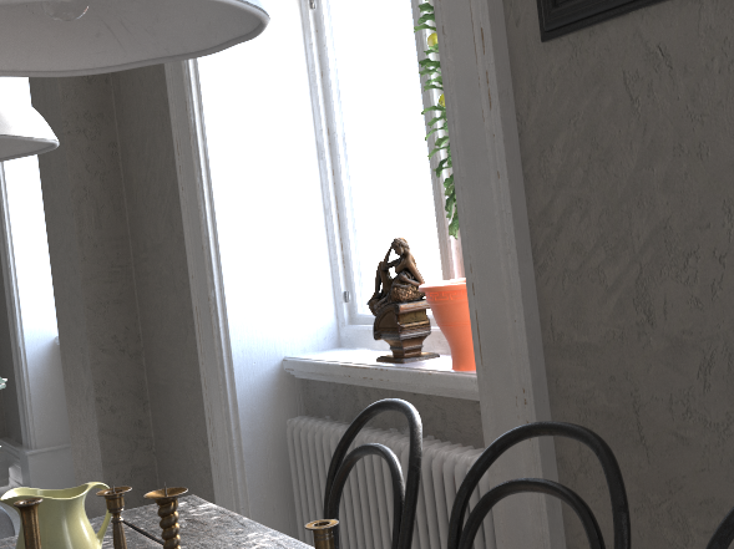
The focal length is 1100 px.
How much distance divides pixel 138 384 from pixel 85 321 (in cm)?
31

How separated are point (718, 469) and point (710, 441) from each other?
0.14ft

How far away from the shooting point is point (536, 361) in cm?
199

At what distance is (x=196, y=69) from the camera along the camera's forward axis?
132 inches

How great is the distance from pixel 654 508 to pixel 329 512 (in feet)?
2.47

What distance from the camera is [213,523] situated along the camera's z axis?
2.16 metres

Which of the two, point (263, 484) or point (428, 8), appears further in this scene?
point (263, 484)

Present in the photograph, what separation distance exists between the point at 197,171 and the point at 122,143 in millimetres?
843

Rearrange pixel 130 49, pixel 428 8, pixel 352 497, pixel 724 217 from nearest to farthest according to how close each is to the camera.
pixel 130 49 < pixel 724 217 < pixel 428 8 < pixel 352 497

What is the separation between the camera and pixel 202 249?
3.41 meters

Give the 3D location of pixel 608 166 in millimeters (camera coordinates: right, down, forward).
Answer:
(393, -176, 1777)

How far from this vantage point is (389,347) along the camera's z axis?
297 cm

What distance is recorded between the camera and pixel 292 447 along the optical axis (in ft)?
11.0

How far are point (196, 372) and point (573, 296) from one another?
2021mm

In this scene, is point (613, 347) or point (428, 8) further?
point (428, 8)

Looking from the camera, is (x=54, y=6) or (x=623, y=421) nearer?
(x=54, y=6)

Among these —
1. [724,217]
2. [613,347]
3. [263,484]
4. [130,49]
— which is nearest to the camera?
[130,49]

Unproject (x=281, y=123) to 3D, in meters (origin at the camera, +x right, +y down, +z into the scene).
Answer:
(-0.27, -0.47, 3.46)

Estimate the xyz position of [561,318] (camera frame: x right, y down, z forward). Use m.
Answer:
(0.34, 0.08, 1.94)

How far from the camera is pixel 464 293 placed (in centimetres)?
252

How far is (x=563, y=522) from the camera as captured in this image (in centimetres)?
200

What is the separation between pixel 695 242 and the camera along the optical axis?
1.63 meters

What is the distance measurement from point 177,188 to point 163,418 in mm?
910
